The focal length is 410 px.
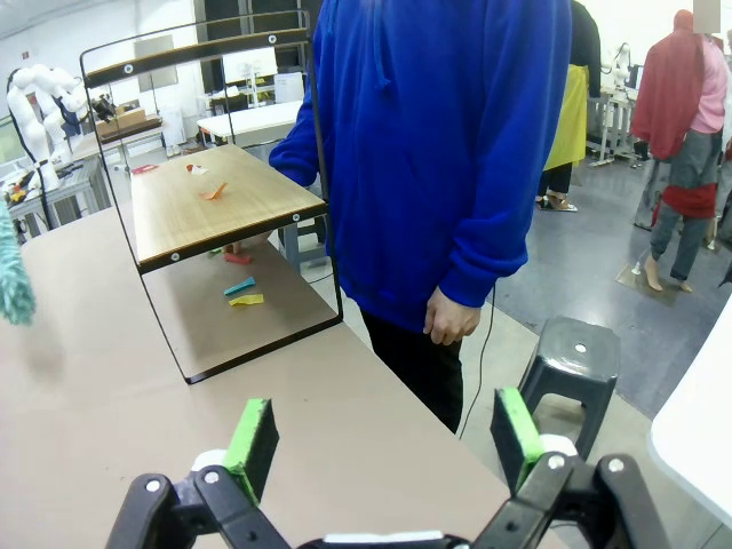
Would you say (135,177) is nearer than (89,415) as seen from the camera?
No

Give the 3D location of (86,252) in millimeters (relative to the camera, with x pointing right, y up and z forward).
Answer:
(-615, 72, 755)

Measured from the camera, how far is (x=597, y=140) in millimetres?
4109

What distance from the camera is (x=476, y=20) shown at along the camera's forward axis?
1.275ft

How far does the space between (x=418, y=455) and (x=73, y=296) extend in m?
0.64

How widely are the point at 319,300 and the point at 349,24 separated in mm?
403

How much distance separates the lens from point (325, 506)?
0.31 metres

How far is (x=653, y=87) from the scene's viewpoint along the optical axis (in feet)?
4.88

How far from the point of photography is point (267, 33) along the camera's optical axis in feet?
1.03

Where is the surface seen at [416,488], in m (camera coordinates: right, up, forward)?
(0.043, -0.176, 0.324)

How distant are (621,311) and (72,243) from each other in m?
2.23

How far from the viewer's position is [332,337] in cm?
49.7

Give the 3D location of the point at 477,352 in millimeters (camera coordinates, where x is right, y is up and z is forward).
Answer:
(450, -275, 1616)

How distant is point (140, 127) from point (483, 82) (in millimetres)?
2170

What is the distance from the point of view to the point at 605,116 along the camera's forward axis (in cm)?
364.0

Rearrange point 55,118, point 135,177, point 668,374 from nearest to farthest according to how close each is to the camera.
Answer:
point 135,177 → point 668,374 → point 55,118

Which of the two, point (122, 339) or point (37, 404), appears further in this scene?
point (122, 339)

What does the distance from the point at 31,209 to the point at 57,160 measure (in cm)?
54.3

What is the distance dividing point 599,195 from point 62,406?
12.276 ft

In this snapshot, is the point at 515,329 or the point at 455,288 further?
the point at 515,329

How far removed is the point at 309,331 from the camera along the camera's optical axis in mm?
502

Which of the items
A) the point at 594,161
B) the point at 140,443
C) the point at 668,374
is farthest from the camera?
the point at 594,161

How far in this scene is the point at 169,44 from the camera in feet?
14.94
